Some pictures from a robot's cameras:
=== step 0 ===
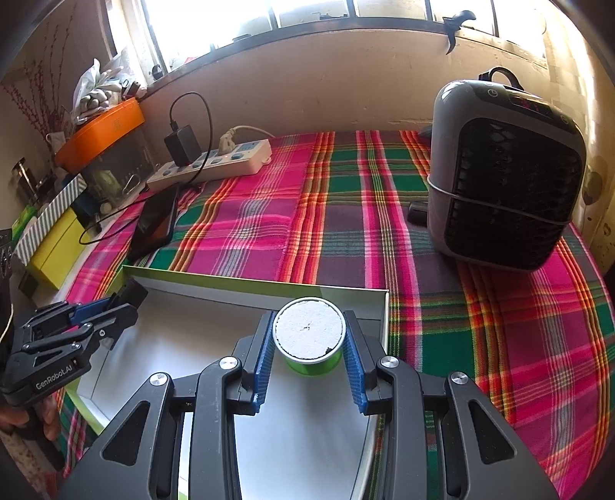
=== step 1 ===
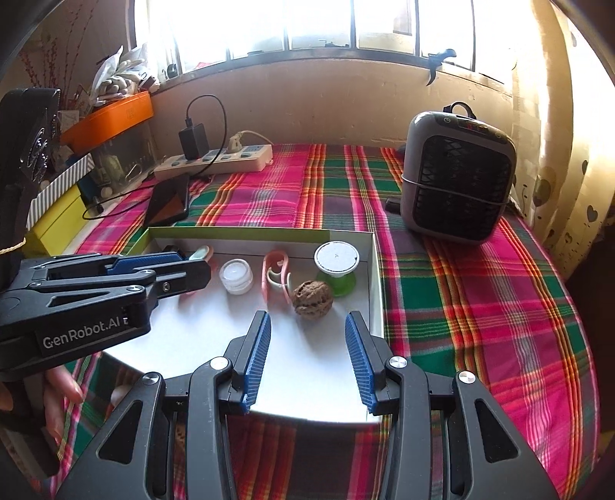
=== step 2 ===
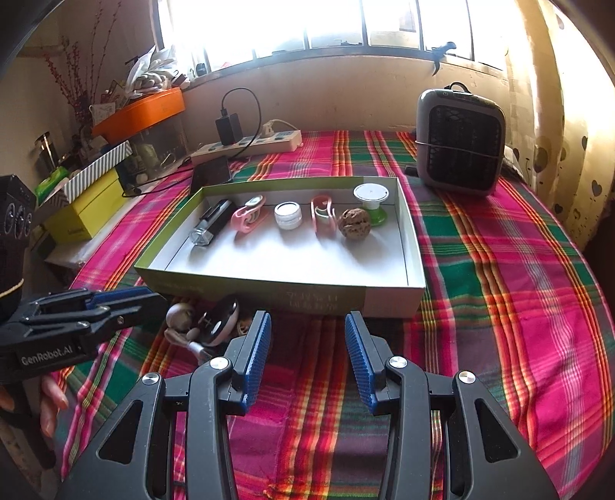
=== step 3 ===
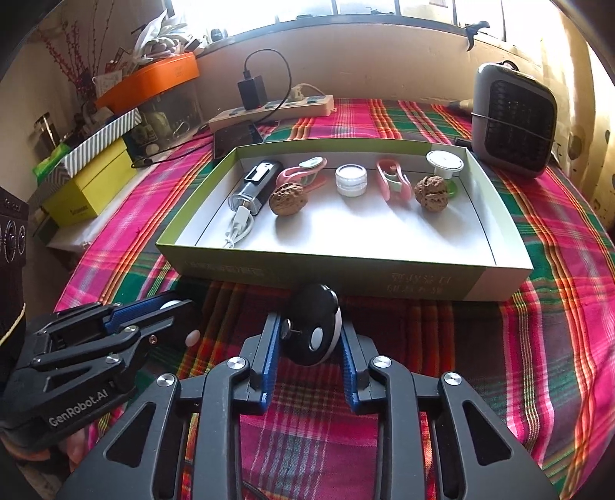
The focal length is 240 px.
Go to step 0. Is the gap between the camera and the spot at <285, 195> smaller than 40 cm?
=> yes
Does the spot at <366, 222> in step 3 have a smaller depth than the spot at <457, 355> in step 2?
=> no
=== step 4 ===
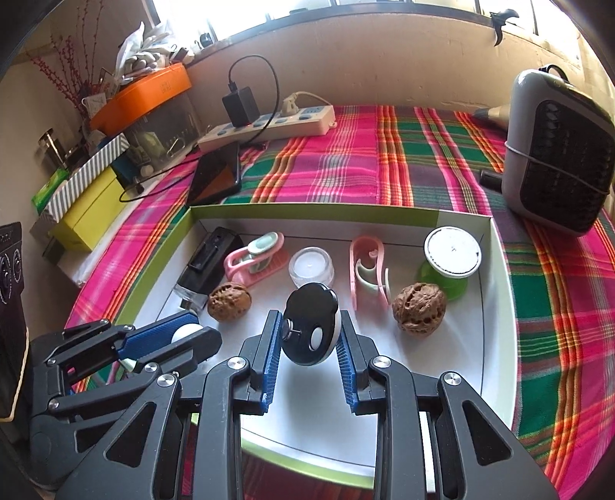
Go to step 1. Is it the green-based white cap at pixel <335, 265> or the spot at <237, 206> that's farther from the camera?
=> the spot at <237, 206>
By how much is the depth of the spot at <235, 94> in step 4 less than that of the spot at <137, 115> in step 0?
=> 6.4 cm
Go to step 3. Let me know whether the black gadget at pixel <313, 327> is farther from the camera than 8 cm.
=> yes
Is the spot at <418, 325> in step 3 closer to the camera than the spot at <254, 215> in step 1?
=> yes
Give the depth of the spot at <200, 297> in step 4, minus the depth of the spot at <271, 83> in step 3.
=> -29.9 cm
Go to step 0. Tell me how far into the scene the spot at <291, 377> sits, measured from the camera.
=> approx. 13.1 cm
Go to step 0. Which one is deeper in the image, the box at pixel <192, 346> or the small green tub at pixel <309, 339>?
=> the box
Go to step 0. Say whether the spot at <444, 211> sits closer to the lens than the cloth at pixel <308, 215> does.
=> yes
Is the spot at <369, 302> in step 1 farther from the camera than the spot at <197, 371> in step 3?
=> yes
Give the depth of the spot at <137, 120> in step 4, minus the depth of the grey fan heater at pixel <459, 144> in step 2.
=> 12.3 cm
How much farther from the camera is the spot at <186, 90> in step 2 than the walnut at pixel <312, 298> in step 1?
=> 32.6 cm
